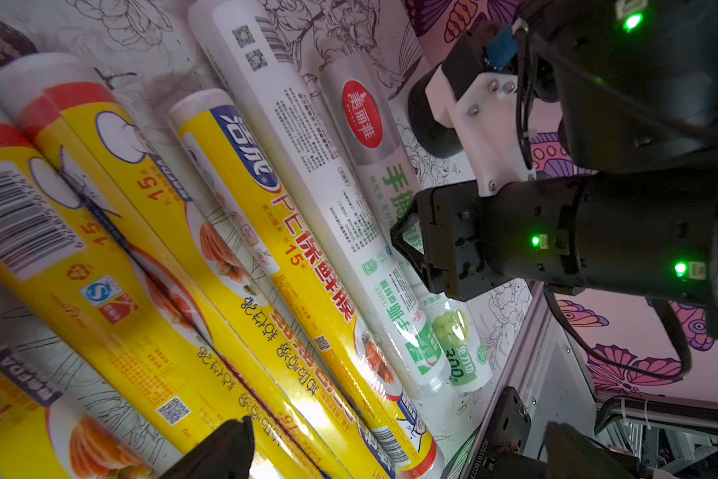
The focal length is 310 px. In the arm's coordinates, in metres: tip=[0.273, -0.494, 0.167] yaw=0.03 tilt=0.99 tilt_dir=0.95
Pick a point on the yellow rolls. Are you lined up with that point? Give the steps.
Yellow rolls: at (138, 303)
Spot straight below the gripper: (262, 398)
Gap right in the picture ≈ -0.063 m
Gap up in the picture ≈ 0.045 m
Picture right, in the arm's axes = (cos(yaw), sin(yaw)) = (cos(0.03), sin(0.03)) = (1.000, 0.030)
Picture up, in the arm's axes = (-sin(yaw), cos(yaw)) = (-0.030, 1.000)
Move = gap right * picture right + gap up * picture up = -0.063 * (1.000, 0.030) + 0.045 * (-0.030, 1.000) = (-0.064, 0.043) m
Goal = tip + move = (0.273, -0.494) + (-0.064, 0.043) = (0.209, -0.451) m
Distance to move = sqrt((-0.064)^2 + 0.043^2) = 0.077 m
Lined up (within 0.02 m)? 0.077 >= 0.02, so no
